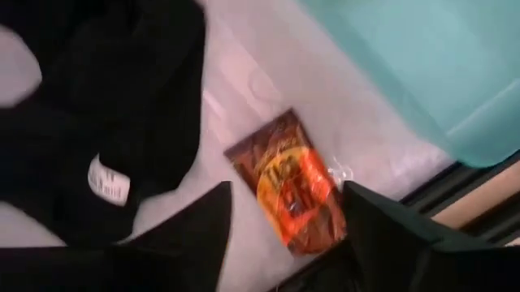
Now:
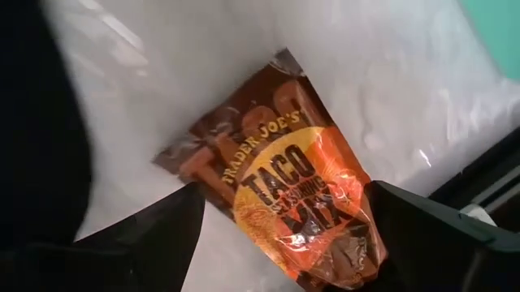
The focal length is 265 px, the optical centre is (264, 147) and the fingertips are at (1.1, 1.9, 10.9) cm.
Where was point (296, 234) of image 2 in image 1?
[289, 210]
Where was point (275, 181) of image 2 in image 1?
[280, 175]
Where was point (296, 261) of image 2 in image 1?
[287, 229]
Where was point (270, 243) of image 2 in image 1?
[274, 214]
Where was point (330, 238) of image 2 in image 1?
[308, 217]
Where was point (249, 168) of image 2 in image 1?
[268, 164]
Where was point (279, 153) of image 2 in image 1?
[284, 159]
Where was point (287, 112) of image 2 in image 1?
[290, 137]
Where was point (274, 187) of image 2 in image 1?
[280, 178]
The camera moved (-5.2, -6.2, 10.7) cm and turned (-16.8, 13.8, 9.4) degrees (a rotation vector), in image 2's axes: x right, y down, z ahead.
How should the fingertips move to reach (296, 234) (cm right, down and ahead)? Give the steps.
In image 1: (289, 210)
Lens distortion: small
With the camera's turn undone = (289, 210) rotated by (16.8, -13.8, -9.4) degrees = (228, 132)
Shift in y = 132 - 234 = -102 px
Pixels from centre = 132 - 147 = -15 px
Depth = (focal length * move down - pixels from centre * move ahead) / shift = (265 * (-6.2) - (-15) * 10.7) / (-102) = (-1643 - (-160.5)) / (-102) = -1482.5 / (-102) = 14.5 cm
Right of the camera = (x - centre x) * depth / focal length = (296 - 264) * 14.5 / 265 = 1.8 cm
Down from the camera = (y - centre y) * depth / focal length = (234 - 147) * 14.5 / 265 = 4.8 cm
From the fingertips = (right, down, depth) - fingertips = (1.8, 4.8, 14.5) - (1.1, 1.9, 10.9) = (0.7, 2.9, 3.6) cm
Between the fingers? no
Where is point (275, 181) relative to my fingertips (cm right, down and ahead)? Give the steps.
In image 1: (280, 175)
Lens distortion: small
With the camera's turn undone = (280, 175) rotated by (16.8, -13.8, -9.4) degrees = (213, 99)
Shift in y = 99 - 181 = -82 px
Pixels from centre = 99 - 147 = -48 px
Depth = (focal length * move down - pixels from centre * move ahead) / shift = (265 * (-6.2) - (-48) * 10.7) / (-82) = (-1643 - (-513.6)) / (-82) = -1129.4 / (-82) = 13.8 cm
Right of the camera = (x - centre x) * depth / focal length = (275 - 264) * 13.8 / 265 = 0.6 cm
Down from the camera = (y - centre y) * depth / focal length = (181 - 147) * 13.8 / 265 = 1.8 cm
From the fingertips = (right, down, depth) - fingertips = (0.6, 1.8, 13.8) - (1.1, 1.9, 10.9) = (-0.5, -0.1, 2.9) cm
Between the fingers? no
